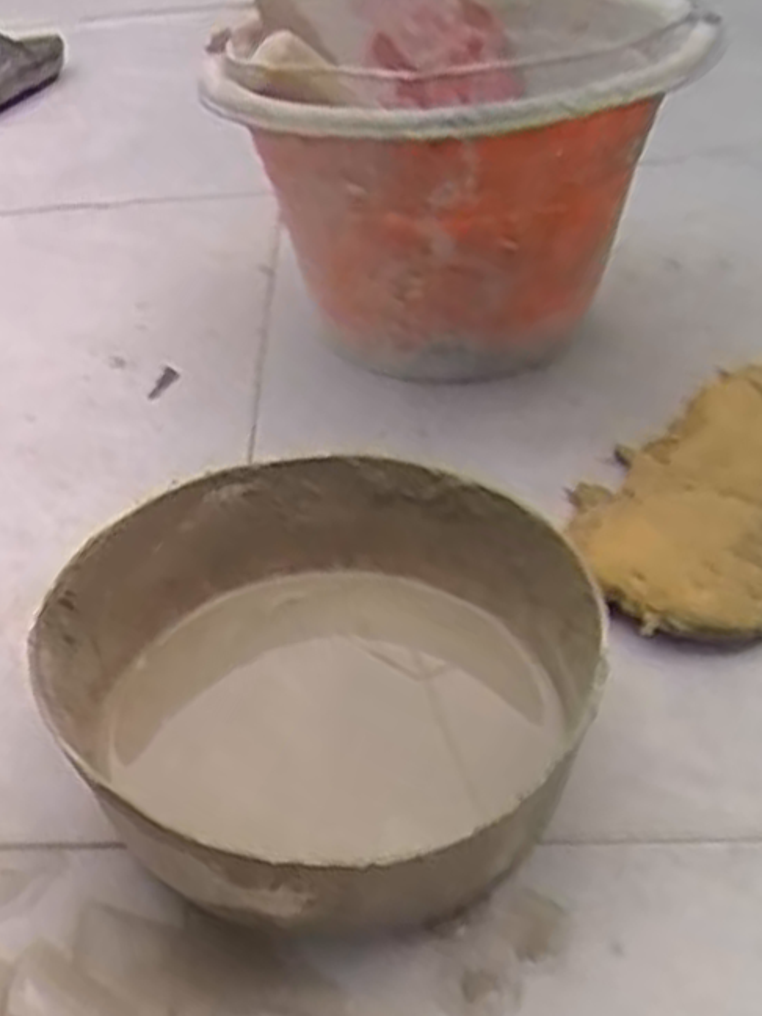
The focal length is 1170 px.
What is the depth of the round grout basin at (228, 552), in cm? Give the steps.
Edges: (28, 677), (604, 677)
True size ~ 20.1 cm
Size in pixels = 604 - 28 = 576 px
Depth = focal length * true size / size in pixels = 1170 * 20.1 / 576 = 40.8 cm
